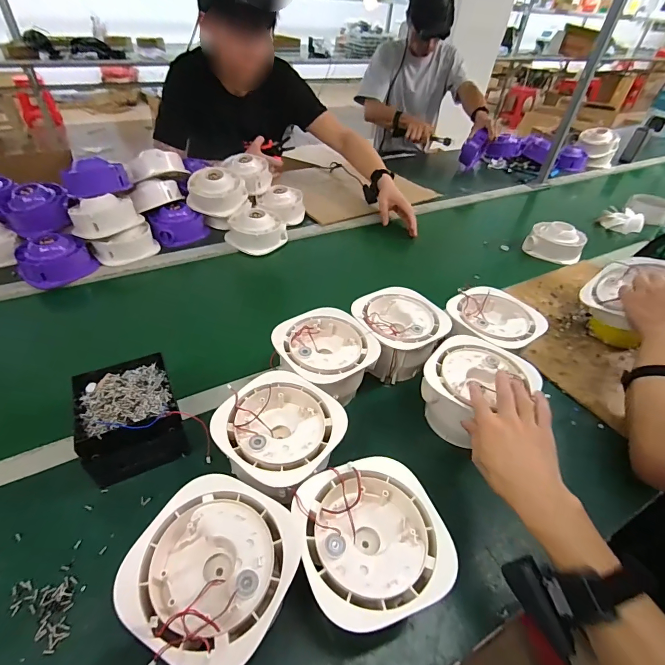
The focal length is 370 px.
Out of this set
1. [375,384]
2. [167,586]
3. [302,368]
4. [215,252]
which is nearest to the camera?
[167,586]

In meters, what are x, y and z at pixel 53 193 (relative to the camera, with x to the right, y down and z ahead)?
(-0.623, -0.309, 0.803)

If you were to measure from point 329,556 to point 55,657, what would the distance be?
27.7 centimetres

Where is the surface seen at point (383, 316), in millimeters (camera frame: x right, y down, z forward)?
(86, -26, 636)

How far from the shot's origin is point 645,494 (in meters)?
0.495

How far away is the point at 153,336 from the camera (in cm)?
96.3

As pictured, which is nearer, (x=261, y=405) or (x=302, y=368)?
(x=261, y=405)

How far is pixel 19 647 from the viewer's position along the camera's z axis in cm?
33.1

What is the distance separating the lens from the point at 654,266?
2.308 feet

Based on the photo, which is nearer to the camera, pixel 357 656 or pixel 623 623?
pixel 623 623

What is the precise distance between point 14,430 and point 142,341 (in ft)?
1.376

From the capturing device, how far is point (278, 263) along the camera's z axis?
42.45 inches

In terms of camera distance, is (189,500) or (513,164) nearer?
(189,500)

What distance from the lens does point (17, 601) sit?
0.357 meters

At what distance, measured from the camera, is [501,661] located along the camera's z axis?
0.751 meters

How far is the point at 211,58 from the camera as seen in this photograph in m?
1.014

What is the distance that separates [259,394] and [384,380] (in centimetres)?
23.5

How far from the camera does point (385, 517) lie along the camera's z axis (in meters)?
0.384

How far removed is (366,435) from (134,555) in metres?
0.332

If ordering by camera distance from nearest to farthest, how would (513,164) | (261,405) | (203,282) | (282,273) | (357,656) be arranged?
(357,656)
(261,405)
(203,282)
(282,273)
(513,164)

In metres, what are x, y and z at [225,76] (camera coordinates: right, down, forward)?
(-0.307, -0.732, 1.060)

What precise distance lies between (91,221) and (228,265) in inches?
13.50

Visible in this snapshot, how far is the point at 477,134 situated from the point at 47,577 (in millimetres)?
1638
